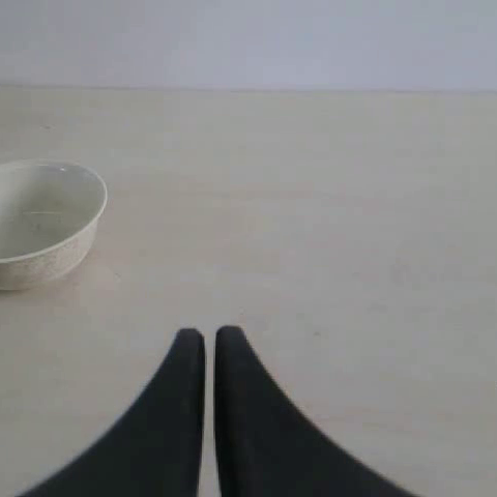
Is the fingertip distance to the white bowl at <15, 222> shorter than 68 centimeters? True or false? true
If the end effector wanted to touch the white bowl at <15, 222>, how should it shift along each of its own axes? 16.2 centimeters to the left, 7.5 centimeters down, 30.8 centimeters forward
